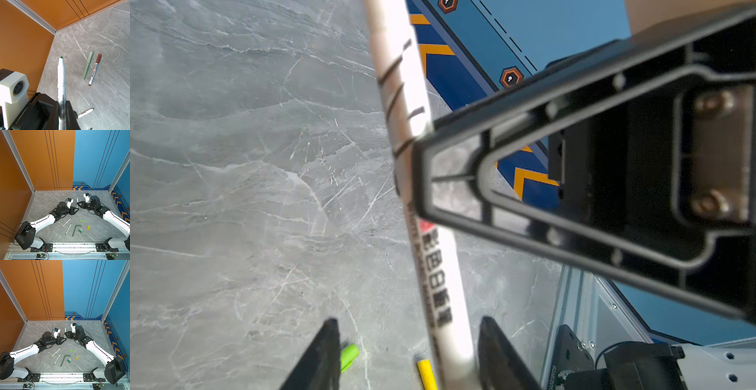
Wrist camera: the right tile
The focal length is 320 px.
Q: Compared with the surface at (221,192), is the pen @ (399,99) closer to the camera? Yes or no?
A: yes
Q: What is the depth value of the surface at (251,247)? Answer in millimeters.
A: 267
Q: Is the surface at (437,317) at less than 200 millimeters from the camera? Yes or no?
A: yes
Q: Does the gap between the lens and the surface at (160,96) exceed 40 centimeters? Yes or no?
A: no
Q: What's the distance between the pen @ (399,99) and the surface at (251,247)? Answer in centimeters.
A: 26.5
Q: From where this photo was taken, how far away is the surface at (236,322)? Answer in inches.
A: 9.4
